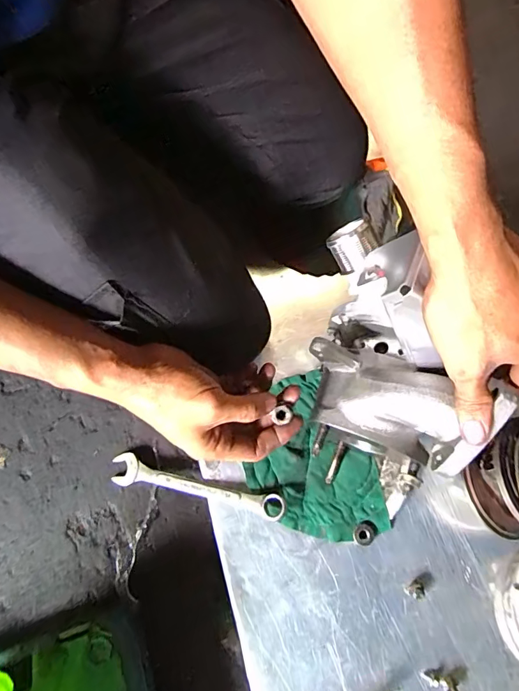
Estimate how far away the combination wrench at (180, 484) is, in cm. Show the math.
Edges: (113, 462), (286, 503)
True size across the line of sight ≈ 19.0 cm
Size in pixels = √((286 - 113)² + (503 - 462)²) = 178 px
Focal length ≈ 440 px
Depth = focal length × true size / size in pixels = 440 × 19.0 / 178 = 47.0 cm
